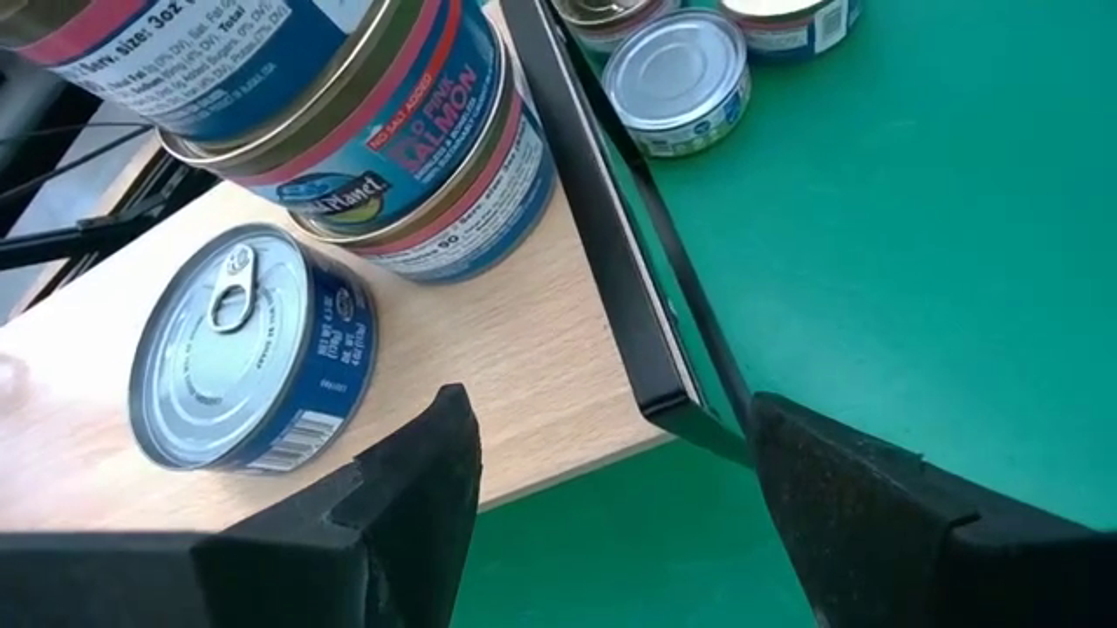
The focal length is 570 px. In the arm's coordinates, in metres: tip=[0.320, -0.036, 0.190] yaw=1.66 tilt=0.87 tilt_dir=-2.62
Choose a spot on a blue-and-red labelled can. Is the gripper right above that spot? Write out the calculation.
Blue-and-red labelled can: at (203, 63)
Going straight down, the gripper lands at: (640, 427)
Offset right in the picture: about -0.053 m
Offset up in the picture: about 0.056 m
Picture right, in the arm's axes = (cos(yaw), sin(yaw)) = (cos(1.66), sin(1.66)) = (-0.089, 0.996)
Picture up, in the arm's axes = (-sin(yaw), cos(yaw)) = (-0.996, -0.089)
Move = offset right * picture right + offset up * picture up = -0.053 * (-0.089, 0.996) + 0.056 * (-0.996, -0.089) = (-0.051, -0.058) m
Goal = tip + move = (0.320, -0.036) + (-0.051, -0.058) = (0.269, -0.094) m
Length of the move = sqrt((-0.051)^2 + (-0.058)^2) = 0.077 m
Lined up (within 0.02 m)? 0.077 >= 0.02, so no
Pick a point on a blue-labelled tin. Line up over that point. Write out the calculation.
Blue-labelled tin: at (358, 157)
Going straight down, the gripper lands at: (640, 427)
Offset right in the picture: about -0.050 m
Offset up in the picture: about 0.060 m
Picture right, in the arm's axes = (cos(yaw), sin(yaw)) = (cos(1.66), sin(1.66)) = (-0.089, 0.996)
Picture up, in the arm's axes = (-sin(yaw), cos(yaw)) = (-0.996, -0.089)
Move = offset right * picture right + offset up * picture up = -0.050 * (-0.089, 0.996) + 0.060 * (-0.996, -0.089) = (-0.055, -0.055) m
Goal = tip + move = (0.320, -0.036) + (-0.055, -0.055) = (0.265, -0.091) m
Length of the move = sqrt((-0.055)^2 + (-0.055)^2) = 0.078 m
Already lined up (within 0.02 m)? 0.078 >= 0.02, so no
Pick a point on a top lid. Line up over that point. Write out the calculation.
Top lid: at (222, 339)
Going straight down, the gripper lands at: (640, 427)
Offset right in the picture: about -0.145 m
Offset up in the picture: about 0.043 m
Picture right, in the arm's axes = (cos(yaw), sin(yaw)) = (cos(1.66), sin(1.66)) = (-0.089, 0.996)
Picture up, in the arm's axes = (-sin(yaw), cos(yaw)) = (-0.996, -0.089)
Move = offset right * picture right + offset up * picture up = -0.145 * (-0.089, 0.996) + 0.043 * (-0.996, -0.089) = (-0.030, -0.148) m
Goal = tip + move = (0.320, -0.036) + (-0.030, -0.148) = (0.290, -0.184) m
Length of the move = sqrt((-0.030)^2 + (-0.148)^2) = 0.151 m
Already lined up (within 0.02 m)? 0.151 >= 0.02, so no
